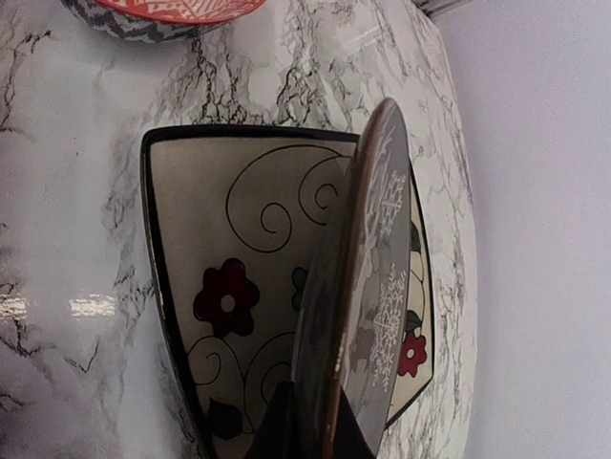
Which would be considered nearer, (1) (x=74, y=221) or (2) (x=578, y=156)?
(1) (x=74, y=221)

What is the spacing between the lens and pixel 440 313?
1.042 ft

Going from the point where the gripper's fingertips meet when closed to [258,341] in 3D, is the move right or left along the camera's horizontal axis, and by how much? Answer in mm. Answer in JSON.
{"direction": "left", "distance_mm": 21}

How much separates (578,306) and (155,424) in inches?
18.44

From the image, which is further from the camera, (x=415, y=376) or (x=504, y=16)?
(x=504, y=16)

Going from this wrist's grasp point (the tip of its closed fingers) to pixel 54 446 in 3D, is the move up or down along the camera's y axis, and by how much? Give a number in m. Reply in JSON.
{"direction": "down", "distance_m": 0.045}

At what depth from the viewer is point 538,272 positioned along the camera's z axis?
356 millimetres

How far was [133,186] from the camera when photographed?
13.7cm

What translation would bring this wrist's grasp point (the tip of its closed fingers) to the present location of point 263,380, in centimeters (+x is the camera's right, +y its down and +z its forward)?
(-1.9, 2.8, 6.5)

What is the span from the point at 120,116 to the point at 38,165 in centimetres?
4.6

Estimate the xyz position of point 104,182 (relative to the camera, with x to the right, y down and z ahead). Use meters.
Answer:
(-0.086, -0.020, 0.128)

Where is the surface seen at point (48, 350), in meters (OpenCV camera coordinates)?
(-0.104, 0.051, 0.103)

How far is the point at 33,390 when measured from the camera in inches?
3.76

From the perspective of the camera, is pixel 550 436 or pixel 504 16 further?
pixel 504 16

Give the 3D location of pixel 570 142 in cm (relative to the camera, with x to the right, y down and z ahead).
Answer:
(36.3, -11.3, 32.3)

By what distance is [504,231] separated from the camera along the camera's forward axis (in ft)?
1.306

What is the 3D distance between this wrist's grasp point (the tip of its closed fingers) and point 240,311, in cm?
6.8

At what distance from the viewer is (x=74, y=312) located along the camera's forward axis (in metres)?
0.114

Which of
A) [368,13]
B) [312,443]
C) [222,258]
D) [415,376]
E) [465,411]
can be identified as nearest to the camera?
[312,443]

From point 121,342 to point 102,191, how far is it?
67mm

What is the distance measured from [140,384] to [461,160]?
0.432 meters

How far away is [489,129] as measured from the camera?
1.354 feet

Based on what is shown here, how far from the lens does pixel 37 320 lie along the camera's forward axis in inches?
4.04

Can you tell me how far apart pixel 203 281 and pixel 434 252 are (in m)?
0.254

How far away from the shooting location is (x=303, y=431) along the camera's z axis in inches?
2.69

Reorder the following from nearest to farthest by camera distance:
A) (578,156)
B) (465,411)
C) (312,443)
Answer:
(312,443)
(578,156)
(465,411)

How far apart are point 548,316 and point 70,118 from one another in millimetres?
519
